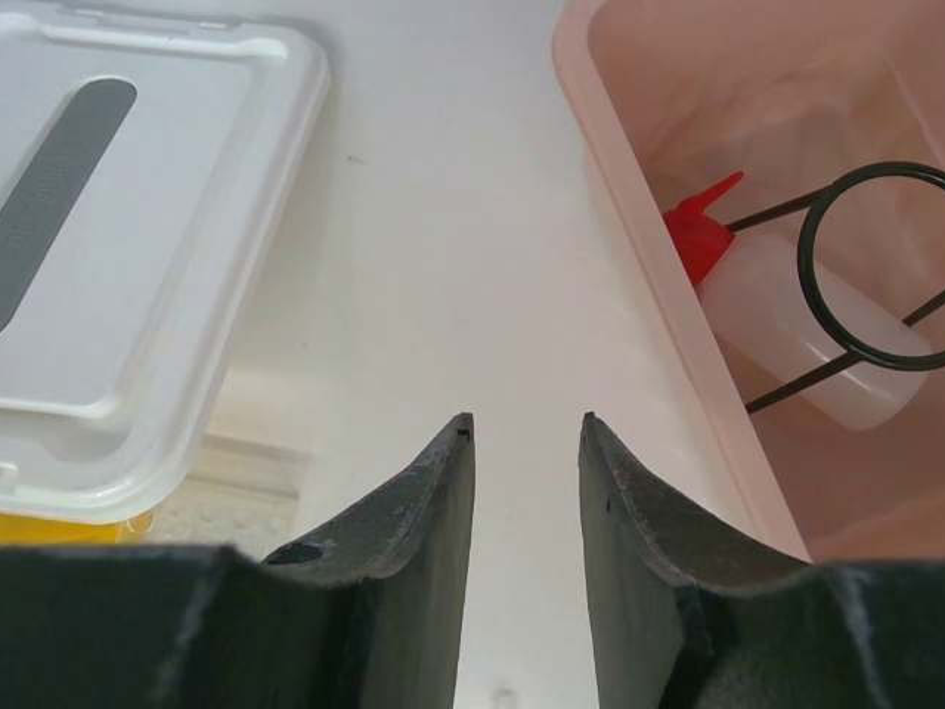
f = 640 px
- the red-nozzled translucent squeeze bottle at pixel (789, 318) L-R distance from jaws (cm; count left as positive): -12.7
- approach-axis distance from the gripper tips to the red-nozzled translucent squeeze bottle at pixel (789, 318) (cm): 12.9
- the pink tub at pixel (936, 89) lateral position vs fingertips (cm; use signs: + is left): -21.1
- the pink tub at pixel (936, 89) ahead of fingertips along the tool axis (cm): 23.1
